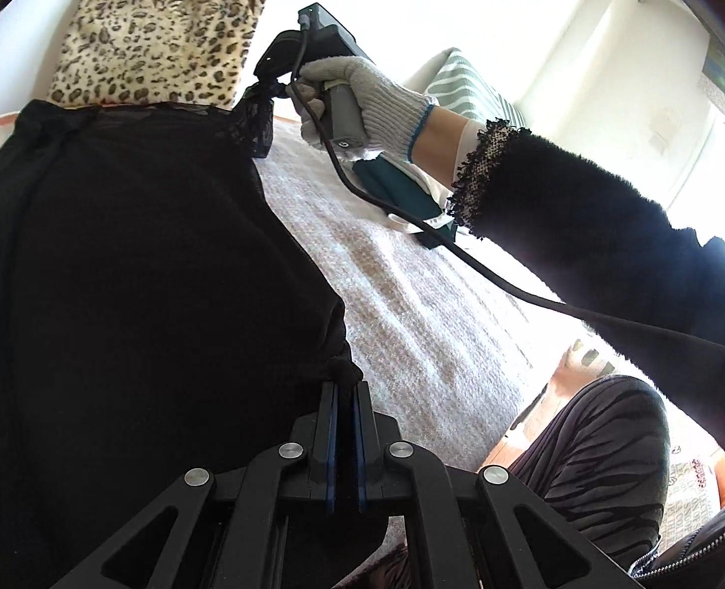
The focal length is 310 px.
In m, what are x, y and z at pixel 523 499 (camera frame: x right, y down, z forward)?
(0.038, 0.046, 0.051)

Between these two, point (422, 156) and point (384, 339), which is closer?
point (384, 339)

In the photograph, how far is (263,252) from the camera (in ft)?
0.554

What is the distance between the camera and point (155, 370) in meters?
0.103

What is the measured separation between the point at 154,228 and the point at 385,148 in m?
0.192

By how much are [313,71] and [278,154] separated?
0.449ft

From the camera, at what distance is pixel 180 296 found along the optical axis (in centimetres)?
13.0

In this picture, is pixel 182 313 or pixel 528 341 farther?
pixel 528 341

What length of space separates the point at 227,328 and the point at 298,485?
3.50 inches

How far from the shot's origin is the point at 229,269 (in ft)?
0.505

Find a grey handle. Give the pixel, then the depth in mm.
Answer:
(346,118), 228 mm

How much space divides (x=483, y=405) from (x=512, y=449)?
709 millimetres

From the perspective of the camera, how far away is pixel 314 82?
0.242 metres

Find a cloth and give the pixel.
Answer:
[687,488]

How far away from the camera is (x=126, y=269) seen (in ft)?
0.407

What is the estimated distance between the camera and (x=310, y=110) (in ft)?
0.794

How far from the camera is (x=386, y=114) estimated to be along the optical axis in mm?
223

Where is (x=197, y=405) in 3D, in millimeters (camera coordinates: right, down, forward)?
(-65, 44, 102)

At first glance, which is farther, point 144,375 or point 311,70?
point 311,70
